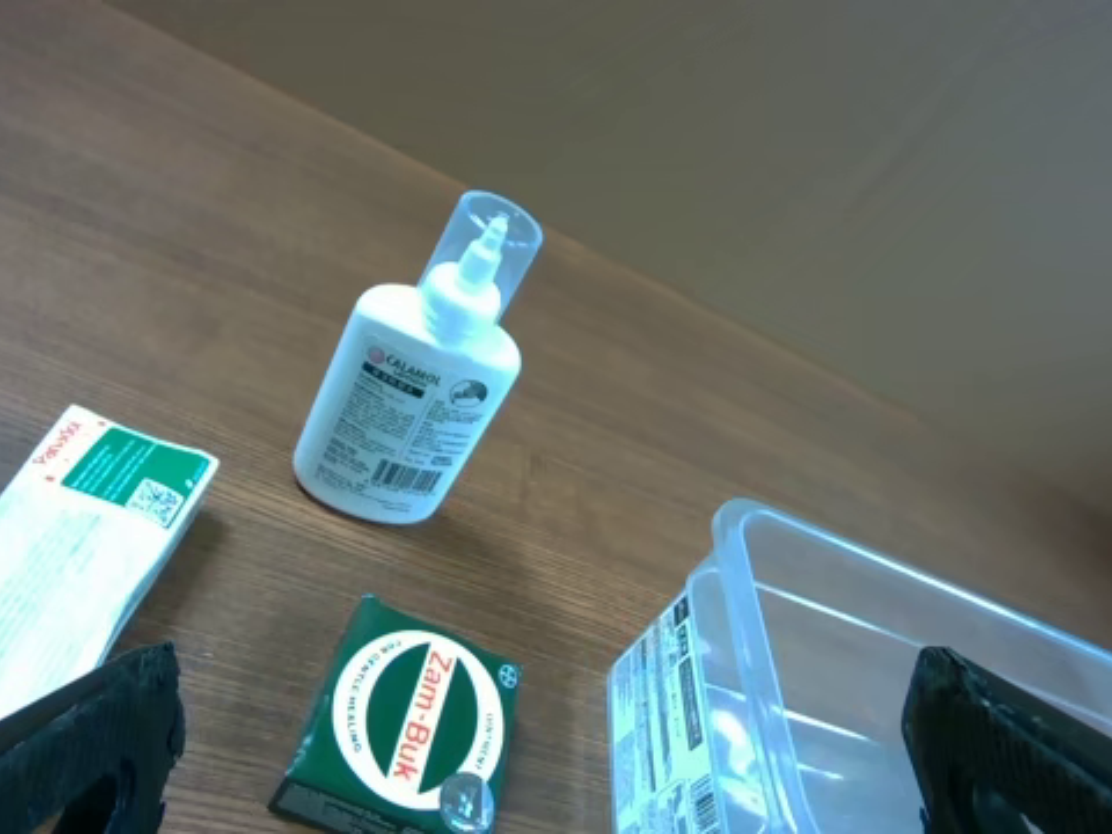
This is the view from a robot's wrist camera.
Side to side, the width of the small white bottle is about 6 centimetres.
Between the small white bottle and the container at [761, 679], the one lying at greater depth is the small white bottle.
